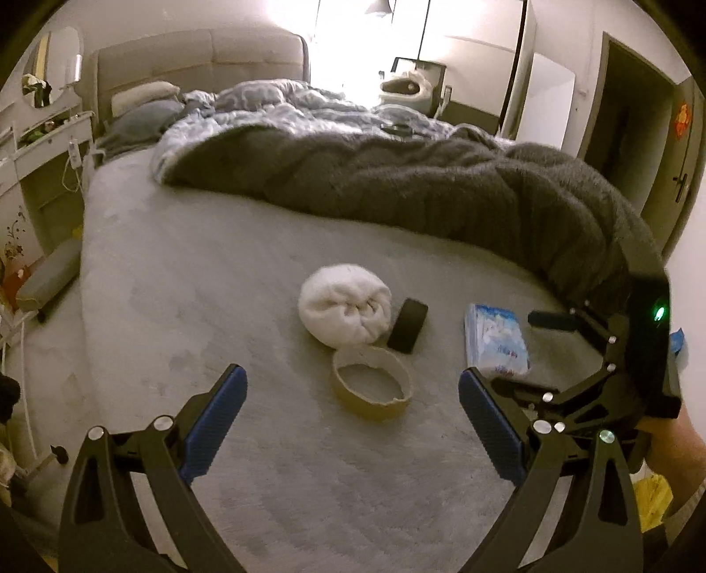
<question>which direction does the blue tissue pack @ 497,340 need to be dragged to reach the white balled-up cloth @ 344,309, right or left? Format: JSON</question>
<answer>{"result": "left"}</answer>
<question>Along the horizontal axis of the image, is the blue tissue pack @ 497,340 left or right of the brown tape roll core @ 373,388? Format: JSON</question>
<answer>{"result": "right"}</answer>
<question>Is the white balled-up cloth @ 344,309 narrow enough to fit in a gripper that opens to 6 in? Format: JSON</question>
<answer>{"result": true}</answer>
